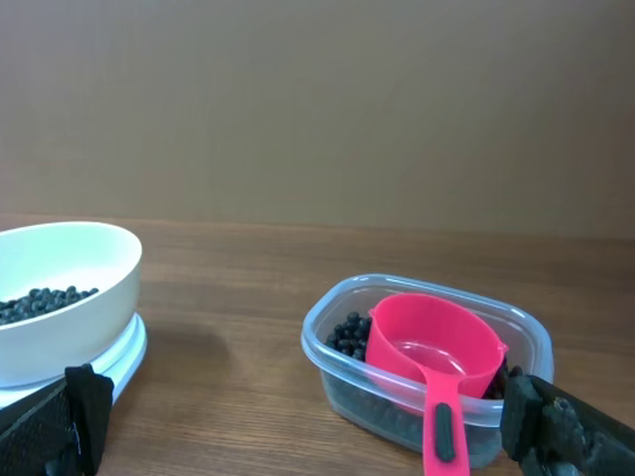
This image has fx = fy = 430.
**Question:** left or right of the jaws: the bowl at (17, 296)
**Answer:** Left

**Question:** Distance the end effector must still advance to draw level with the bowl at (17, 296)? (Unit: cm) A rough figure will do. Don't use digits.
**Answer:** Twenty-five centimetres

